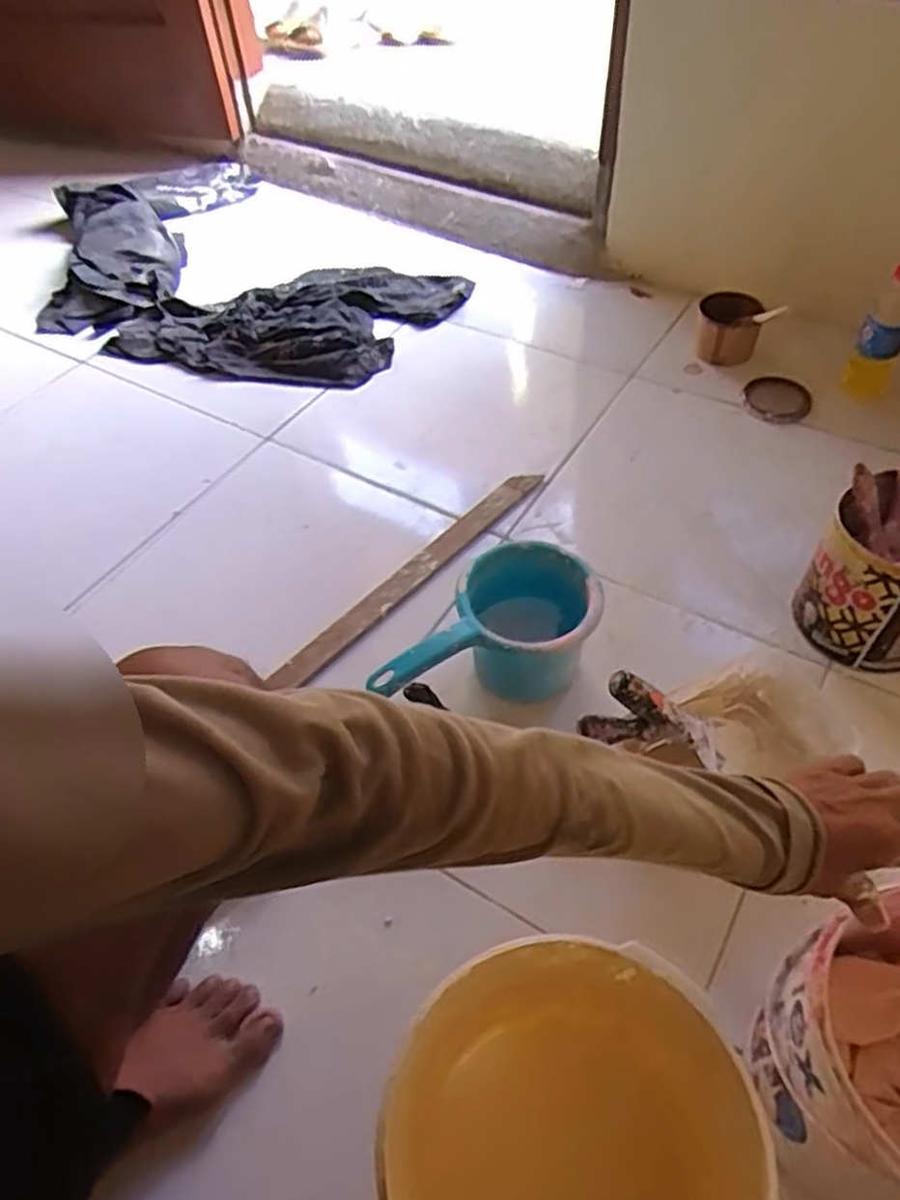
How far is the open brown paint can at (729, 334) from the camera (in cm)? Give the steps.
Opposite edges: (729, 291), (729, 368)
Physical size ≈ 11.9 cm
Size in the image = 368 - 291 = 77 px
Focal length ≈ 760 px
Distance = focal length × physical size / size in the image = 760 × 11.9 / 77 = 117.5 cm
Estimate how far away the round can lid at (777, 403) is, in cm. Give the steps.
Opposite edges: (743, 400), (812, 400)
Physical size ≈ 10.3 cm
Size in the image = 812 - 743 = 69 px
Distance = focal length × physical size / size in the image = 760 × 10.3 / 69 = 113.4 cm
